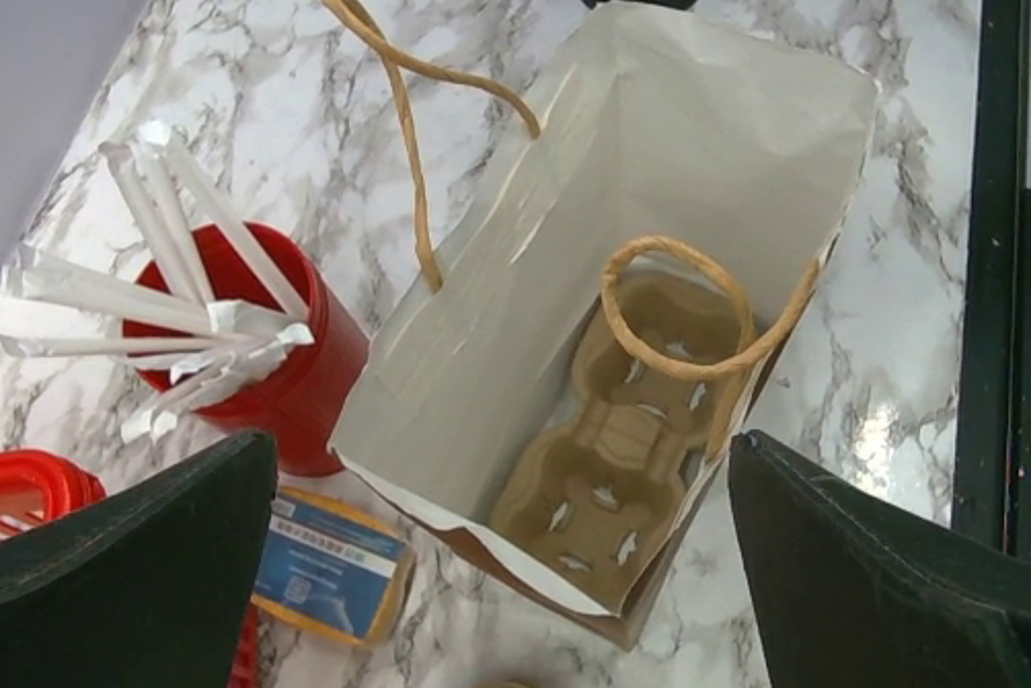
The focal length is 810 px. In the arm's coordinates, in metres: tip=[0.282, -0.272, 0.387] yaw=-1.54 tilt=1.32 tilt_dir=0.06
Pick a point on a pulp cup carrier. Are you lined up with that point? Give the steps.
Pulp cup carrier: pixel (621, 442)
Spot straight below the gripper: (597, 640)
Offset right in the picture ~ 0.020 m
Offset up in the picture ~ 0.107 m
Picture right, in the arm's axes = (cos(yaw), sin(yaw)) = (cos(-1.54), sin(-1.54)) = (0.031, -1.000)
Picture up, in the arm's axes = (-sin(yaw), cos(yaw)) = (1.000, 0.031)
Move = offset right * picture right + offset up * picture up = 0.020 * (0.031, -1.000) + 0.107 * (1.000, 0.031) = (0.108, -0.017) m
Goal = tip + move = (0.282, -0.272) + (0.108, -0.017) = (0.390, -0.289) m
Distance to move = sqrt(0.108**2 + (-0.017)**2) = 0.109 m
Lined up (within 0.02 m)? 0.109 >= 0.02, so no
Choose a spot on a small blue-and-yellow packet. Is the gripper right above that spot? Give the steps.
Small blue-and-yellow packet: pixel (333, 565)
Spot straight below the gripper: (597, 640)
Offset right in the picture ~ -0.155 m
Offset up in the picture ~ 0.041 m
Picture right, in the arm's axes = (cos(yaw), sin(yaw)) = (cos(-1.54), sin(-1.54)) = (0.031, -1.000)
Picture up, in the arm's axes = (-sin(yaw), cos(yaw)) = (1.000, 0.031)
Move = offset right * picture right + offset up * picture up = -0.155 * (0.031, -1.000) + 0.041 * (1.000, 0.031) = (0.036, 0.156) m
Goal = tip + move = (0.282, -0.272) + (0.036, 0.156) = (0.318, -0.116) m
Distance to move = sqrt(0.036**2 + 0.156**2) = 0.160 m
Lined up (within 0.02 m)? 0.160 >= 0.02, so no
